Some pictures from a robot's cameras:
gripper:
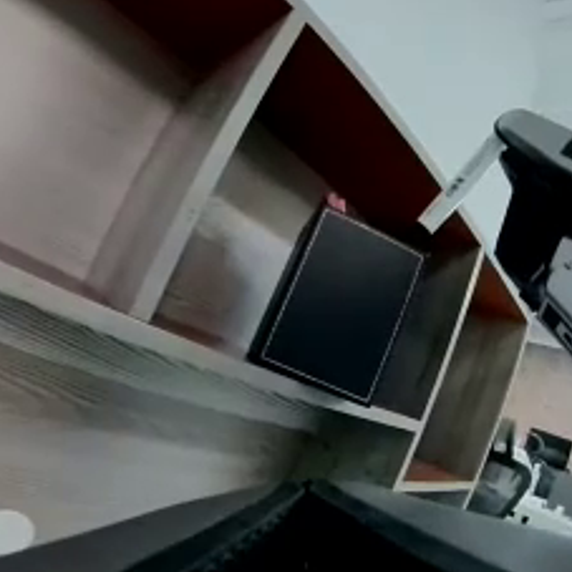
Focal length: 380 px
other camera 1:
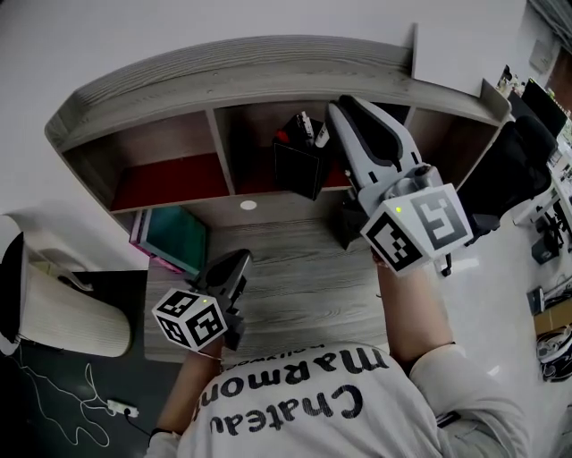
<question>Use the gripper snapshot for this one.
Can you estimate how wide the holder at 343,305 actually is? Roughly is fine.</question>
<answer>about 4 inches</answer>
